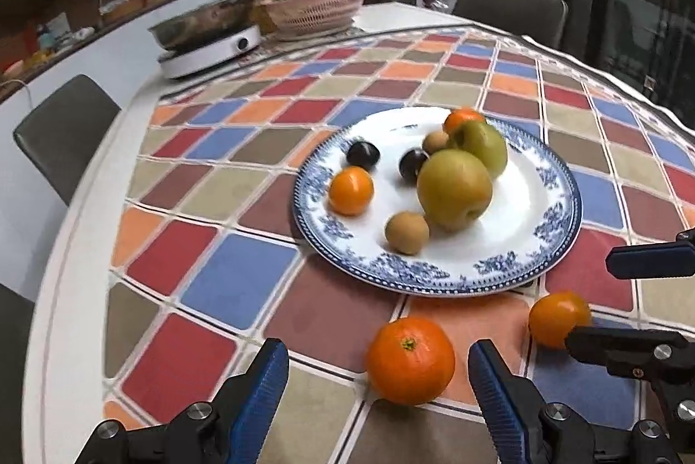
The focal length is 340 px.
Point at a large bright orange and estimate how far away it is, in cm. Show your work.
Location: (411, 357)
Edge pixels: (410, 316), (410, 405)
Size in pixels = 405 - 316 = 89 px
True size ≈ 3.9 cm
Depth = focal length * true size / size in pixels = 340 * 3.9 / 89 = 14.9 cm
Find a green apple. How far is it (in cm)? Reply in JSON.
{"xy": [481, 140], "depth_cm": 21.7}
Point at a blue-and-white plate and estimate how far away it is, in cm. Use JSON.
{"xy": [531, 222], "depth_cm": 21.6}
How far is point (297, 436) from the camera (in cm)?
14.6
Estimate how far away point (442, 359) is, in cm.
14.1
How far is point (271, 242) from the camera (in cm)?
23.1
